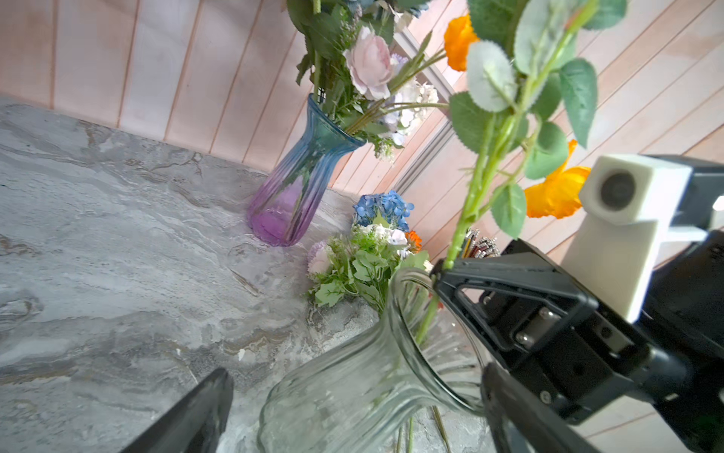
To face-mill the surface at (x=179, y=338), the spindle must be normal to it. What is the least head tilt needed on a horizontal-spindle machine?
90 deg

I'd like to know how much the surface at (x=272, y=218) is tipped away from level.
82 deg

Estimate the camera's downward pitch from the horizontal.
26 deg

